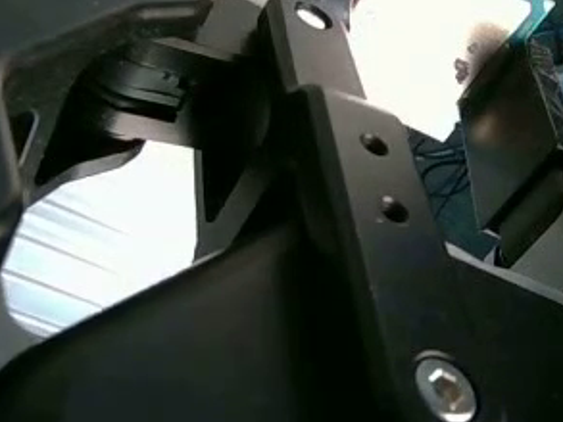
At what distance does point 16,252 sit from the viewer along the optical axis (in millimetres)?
537

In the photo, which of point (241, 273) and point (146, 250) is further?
point (146, 250)

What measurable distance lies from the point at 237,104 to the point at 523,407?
0.203 feet

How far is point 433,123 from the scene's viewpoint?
0.168 metres

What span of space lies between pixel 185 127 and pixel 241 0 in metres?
0.023

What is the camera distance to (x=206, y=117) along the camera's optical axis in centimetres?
12.1

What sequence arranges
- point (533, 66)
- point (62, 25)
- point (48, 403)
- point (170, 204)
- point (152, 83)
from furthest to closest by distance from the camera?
point (170, 204) → point (533, 66) → point (152, 83) → point (62, 25) → point (48, 403)

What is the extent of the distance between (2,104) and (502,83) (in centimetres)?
10.9

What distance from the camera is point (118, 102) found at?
116 millimetres

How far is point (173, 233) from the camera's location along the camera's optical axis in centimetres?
51.6

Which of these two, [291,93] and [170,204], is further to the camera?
[170,204]

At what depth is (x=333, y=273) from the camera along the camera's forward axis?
0.257 feet

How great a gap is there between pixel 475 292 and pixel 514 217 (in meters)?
0.052

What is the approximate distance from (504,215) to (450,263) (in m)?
0.065

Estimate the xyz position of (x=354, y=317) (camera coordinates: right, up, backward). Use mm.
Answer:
(7, -10, -72)

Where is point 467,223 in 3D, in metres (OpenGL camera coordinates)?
(0.409, -0.027, -1.643)

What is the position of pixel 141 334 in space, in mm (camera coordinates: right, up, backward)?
(-12, -11, -69)

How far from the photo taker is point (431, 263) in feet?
0.262

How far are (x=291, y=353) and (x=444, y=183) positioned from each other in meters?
1.538

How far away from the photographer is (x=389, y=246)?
0.259 ft

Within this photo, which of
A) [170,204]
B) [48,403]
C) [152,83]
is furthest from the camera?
[170,204]

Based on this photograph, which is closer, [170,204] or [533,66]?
[533,66]

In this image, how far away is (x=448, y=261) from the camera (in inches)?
3.21
